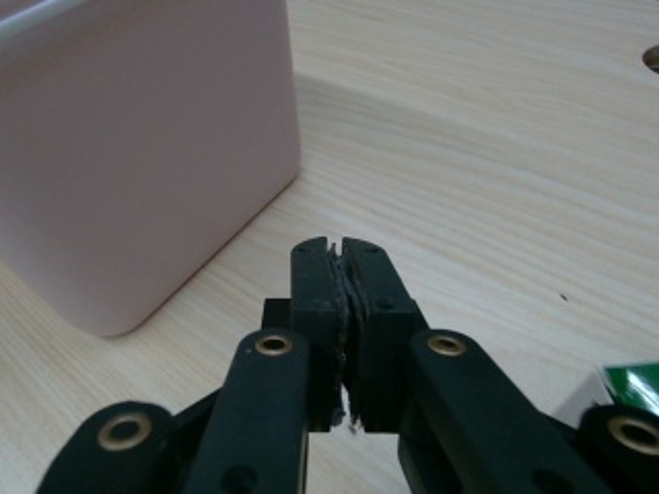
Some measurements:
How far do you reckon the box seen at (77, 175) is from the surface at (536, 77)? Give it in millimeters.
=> 284 millimeters
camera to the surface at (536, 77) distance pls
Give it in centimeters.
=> 30.1 centimeters
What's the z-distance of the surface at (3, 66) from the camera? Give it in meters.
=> 0.105 meters
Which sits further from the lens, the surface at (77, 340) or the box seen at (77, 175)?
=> The surface at (77, 340)
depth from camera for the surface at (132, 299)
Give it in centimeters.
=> 18.2 centimeters
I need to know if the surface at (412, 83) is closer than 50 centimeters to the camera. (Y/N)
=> Y
